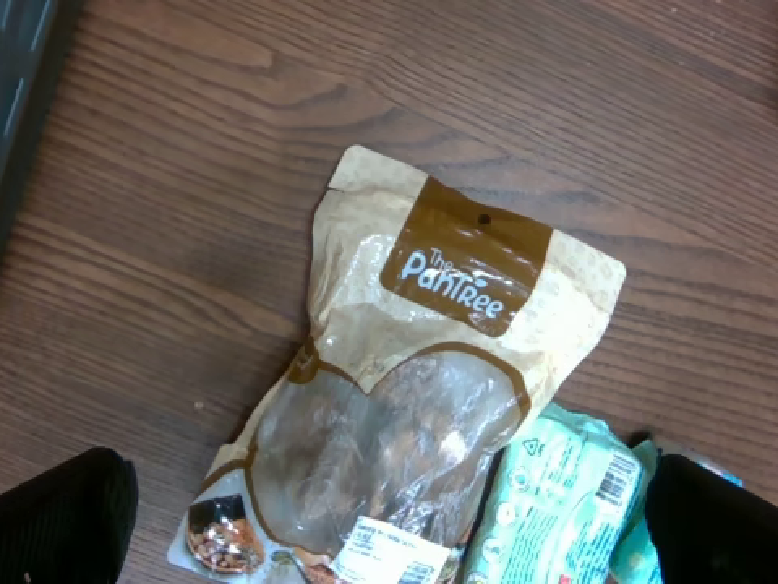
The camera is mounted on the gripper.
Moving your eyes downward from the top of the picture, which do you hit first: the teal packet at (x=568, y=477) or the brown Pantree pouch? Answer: the brown Pantree pouch
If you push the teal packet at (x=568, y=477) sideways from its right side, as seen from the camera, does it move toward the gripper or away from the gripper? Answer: toward the gripper
